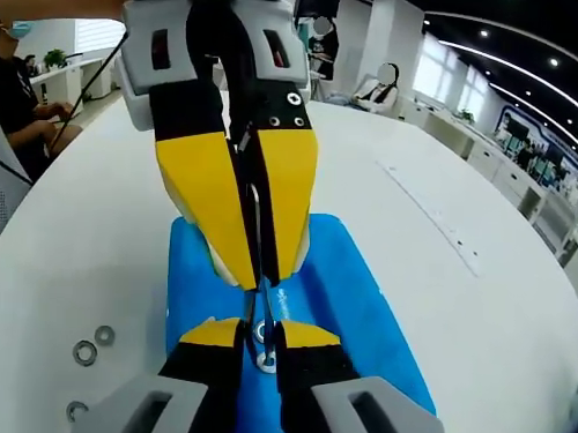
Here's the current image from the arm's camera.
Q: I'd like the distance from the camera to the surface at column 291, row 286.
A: 0.189 meters
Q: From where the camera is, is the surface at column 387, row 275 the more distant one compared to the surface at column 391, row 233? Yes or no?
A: no
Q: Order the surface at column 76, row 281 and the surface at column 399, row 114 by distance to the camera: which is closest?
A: the surface at column 76, row 281
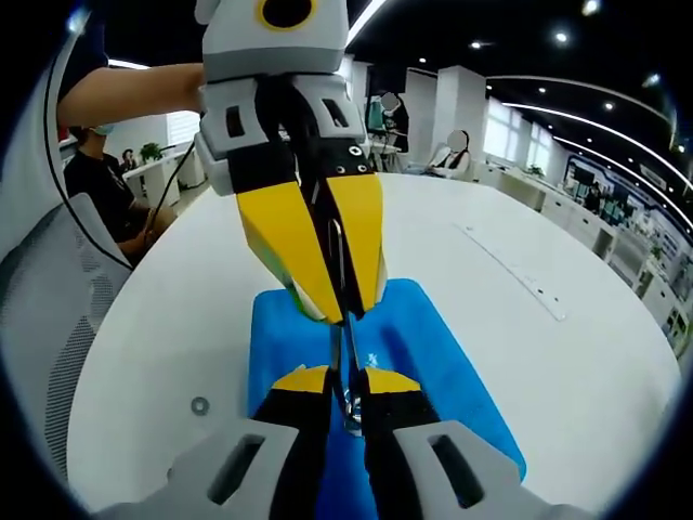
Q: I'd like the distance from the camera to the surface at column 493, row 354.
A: 0.173 meters
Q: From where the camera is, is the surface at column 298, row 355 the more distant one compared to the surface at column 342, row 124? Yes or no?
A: yes
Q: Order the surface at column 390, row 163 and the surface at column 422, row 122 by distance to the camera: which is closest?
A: the surface at column 390, row 163
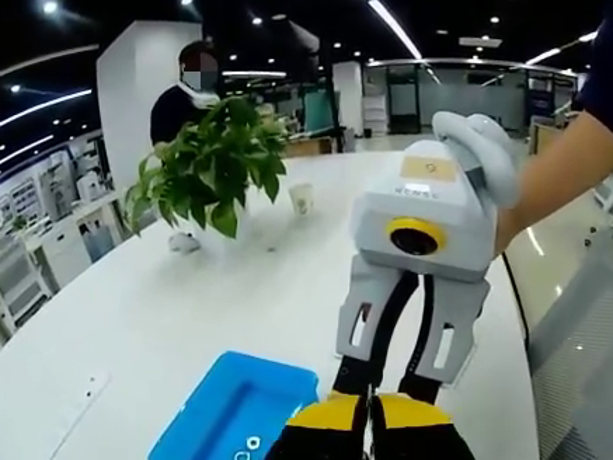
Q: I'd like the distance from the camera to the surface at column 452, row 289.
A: 0.151 meters
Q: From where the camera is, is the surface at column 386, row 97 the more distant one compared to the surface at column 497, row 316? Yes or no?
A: yes
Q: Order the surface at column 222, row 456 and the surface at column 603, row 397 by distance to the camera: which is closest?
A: the surface at column 603, row 397
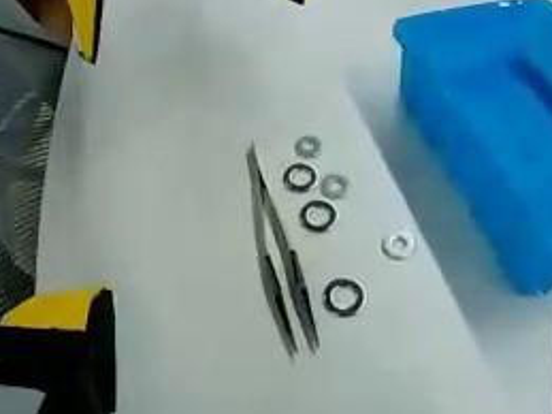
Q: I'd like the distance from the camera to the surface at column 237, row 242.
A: 0.227 meters
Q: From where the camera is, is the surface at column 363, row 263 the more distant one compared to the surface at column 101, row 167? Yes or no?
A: no
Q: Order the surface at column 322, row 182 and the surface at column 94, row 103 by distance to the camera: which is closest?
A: the surface at column 322, row 182
